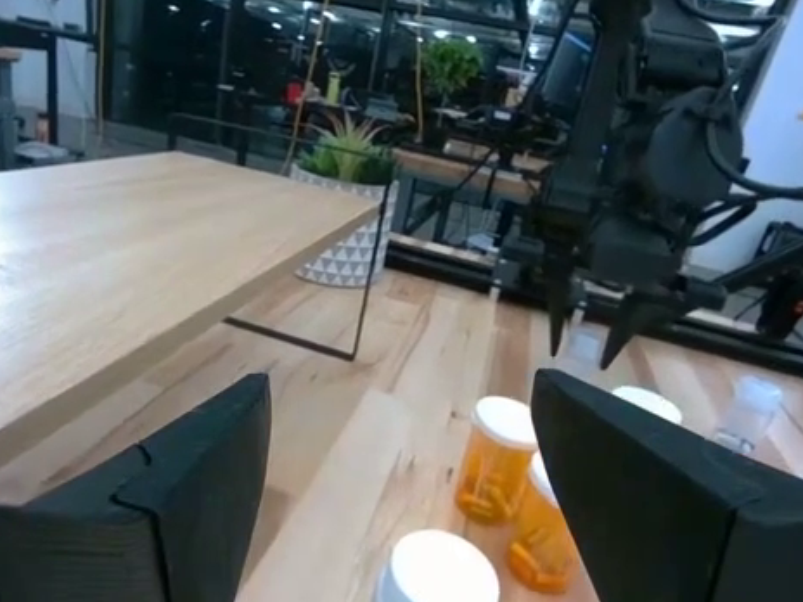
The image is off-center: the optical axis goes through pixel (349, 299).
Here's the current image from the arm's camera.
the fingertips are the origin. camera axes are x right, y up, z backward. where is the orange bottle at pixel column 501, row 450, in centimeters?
(7.6, -6.6, -21.0)

